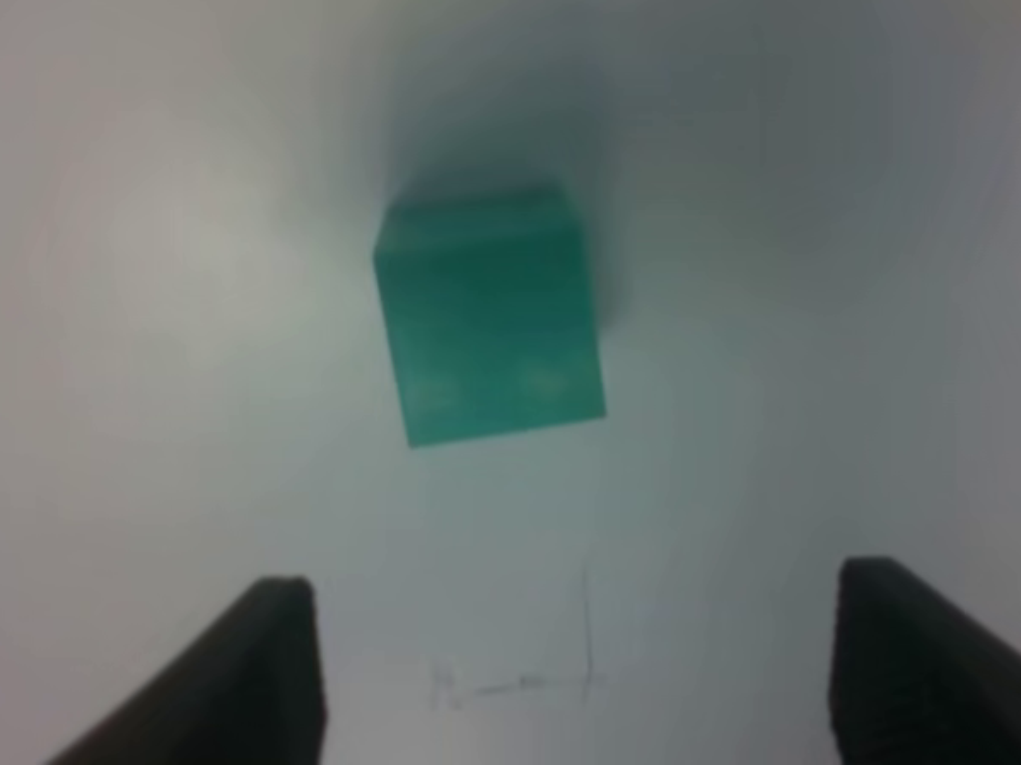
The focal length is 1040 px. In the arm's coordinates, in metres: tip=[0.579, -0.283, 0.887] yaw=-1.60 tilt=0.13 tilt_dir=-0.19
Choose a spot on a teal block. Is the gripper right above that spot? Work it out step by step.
Teal block: pixel (484, 282)
Where the gripper would land: (519, 394)
Error right in the image ≈ -0.008 m
Error up in the image ≈ 0.022 m
Image right, in the arm's axes = (cos(yaw), sin(yaw)) = (cos(-1.60), sin(-1.60)) = (-0.029, -1.000)
Image up, in the arm's axes = (-sin(yaw), cos(yaw)) = (1.000, -0.029)
Move = error right * image right + error up * image up = -0.008 * (-0.029, -1.000) + 0.022 * (1.000, -0.029) = (0.022, 0.007) m
New position = tip + move = (0.579, -0.283) + (0.022, 0.007) = (0.601, -0.276) m
Length of the move = sqrt(0.022^2 + 0.007^2) = 0.023 m
Lined up (within 0.02 m)? 0.023 >= 0.02, so no
